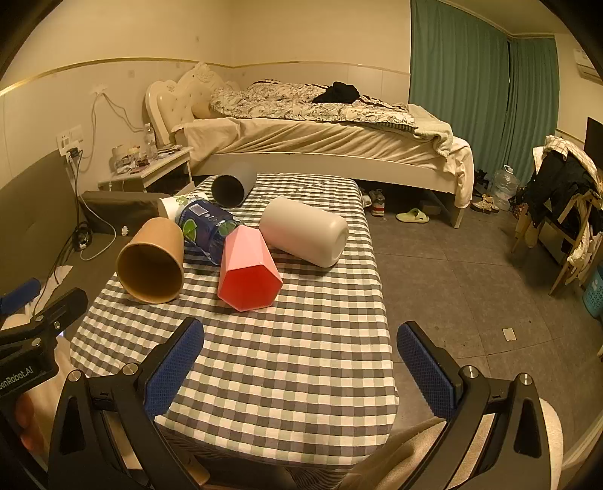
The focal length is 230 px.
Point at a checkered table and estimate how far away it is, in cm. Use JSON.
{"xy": [294, 358], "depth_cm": 20.6}
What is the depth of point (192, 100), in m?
1.387
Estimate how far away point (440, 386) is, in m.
0.061
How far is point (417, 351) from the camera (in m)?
0.082
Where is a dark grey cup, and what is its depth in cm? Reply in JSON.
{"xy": [230, 185], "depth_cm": 43.3}
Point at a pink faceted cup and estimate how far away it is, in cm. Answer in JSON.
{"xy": [247, 270], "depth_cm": 21.9}
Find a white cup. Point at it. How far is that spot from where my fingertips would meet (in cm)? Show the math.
Where the fingertips would meet: at (303, 317), depth: about 12.9 cm
White cup: at (305, 232), depth: about 28.1 cm
Ahead = object depth - fingertip depth = 28.1 - 12.9 = 15.2 cm
Right of the fingertips: about 0.5 cm
Down from the fingertips: about -6.1 cm
Total distance = sqrt(ahead^2 + right^2 + down^2) = sqrt(15.2^2 + 0.5^2 + (-6.1)^2) = 16.4 cm
